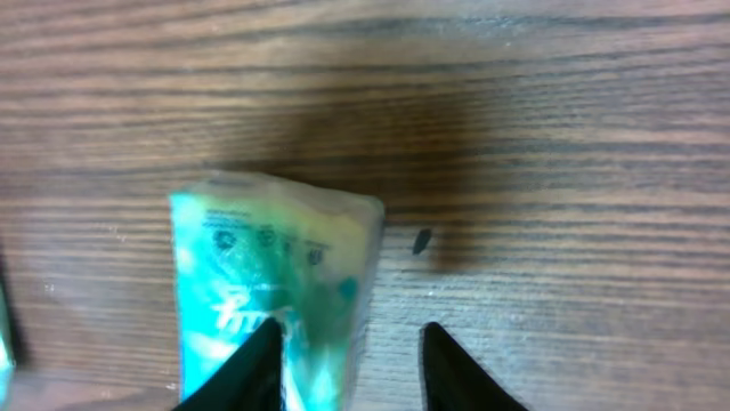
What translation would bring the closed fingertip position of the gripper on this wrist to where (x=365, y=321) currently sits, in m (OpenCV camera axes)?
(0.001, 0.002, 0.022)

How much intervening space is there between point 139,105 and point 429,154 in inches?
3.47

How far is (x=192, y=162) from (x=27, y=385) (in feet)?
0.450

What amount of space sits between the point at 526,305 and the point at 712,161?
0.194 ft

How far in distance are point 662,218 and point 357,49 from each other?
92mm

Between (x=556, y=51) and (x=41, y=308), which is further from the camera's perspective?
(x=41, y=308)

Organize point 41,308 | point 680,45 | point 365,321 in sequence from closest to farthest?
point 680,45 → point 365,321 → point 41,308

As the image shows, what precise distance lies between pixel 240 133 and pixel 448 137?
6.0 centimetres

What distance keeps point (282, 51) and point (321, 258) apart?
0.186ft

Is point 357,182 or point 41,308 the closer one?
point 357,182

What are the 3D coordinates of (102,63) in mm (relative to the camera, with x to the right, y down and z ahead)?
(-78, -42, 109)

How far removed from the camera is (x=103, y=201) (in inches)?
4.89

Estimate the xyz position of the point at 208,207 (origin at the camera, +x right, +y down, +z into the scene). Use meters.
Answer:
(-0.037, 0.001, 0.090)

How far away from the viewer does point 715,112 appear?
8.8 centimetres

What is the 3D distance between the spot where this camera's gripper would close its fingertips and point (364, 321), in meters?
0.022

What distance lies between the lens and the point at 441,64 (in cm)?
9.5

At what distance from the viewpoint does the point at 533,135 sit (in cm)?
9.6

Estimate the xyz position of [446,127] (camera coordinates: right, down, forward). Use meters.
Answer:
(0.023, -0.020, 0.099)

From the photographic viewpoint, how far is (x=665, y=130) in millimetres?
91

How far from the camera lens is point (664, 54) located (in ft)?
0.283

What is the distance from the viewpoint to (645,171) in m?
0.094

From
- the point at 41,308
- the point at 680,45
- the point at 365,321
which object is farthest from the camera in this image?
the point at 41,308

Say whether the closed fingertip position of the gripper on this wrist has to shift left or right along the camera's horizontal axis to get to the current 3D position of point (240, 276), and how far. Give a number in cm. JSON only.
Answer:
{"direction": "left", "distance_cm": 3.0}

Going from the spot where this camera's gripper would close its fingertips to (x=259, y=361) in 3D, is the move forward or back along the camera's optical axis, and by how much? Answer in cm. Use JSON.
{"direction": "back", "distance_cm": 2.3}

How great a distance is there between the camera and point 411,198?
4.20 inches

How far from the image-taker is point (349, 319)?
0.098 metres

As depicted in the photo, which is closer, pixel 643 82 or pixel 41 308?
pixel 643 82
